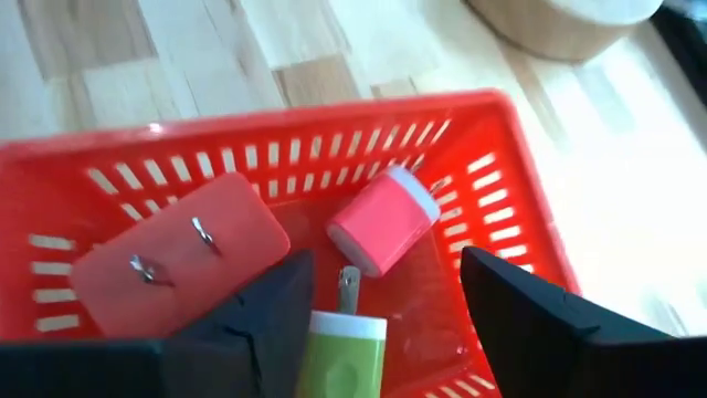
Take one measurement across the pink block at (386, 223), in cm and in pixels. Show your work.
Physical span ~ 2.7 cm
Edge pixels: (358, 194), (409, 247)
Apparent span = sqrt((409 - 358)**2 + (247 - 194)**2) = 74 px
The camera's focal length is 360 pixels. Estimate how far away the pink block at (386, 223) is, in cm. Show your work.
Depth = focal length * physical span / apparent span = 360 * 2.7 / 74 = 13.1 cm
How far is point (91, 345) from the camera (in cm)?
3.4
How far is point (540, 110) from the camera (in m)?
0.207
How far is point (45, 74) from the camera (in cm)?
14.3
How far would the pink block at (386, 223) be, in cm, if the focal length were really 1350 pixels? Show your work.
Depth = focal length * physical span / apparent span = 1350 * 2.7 / 74 = 49.3 cm
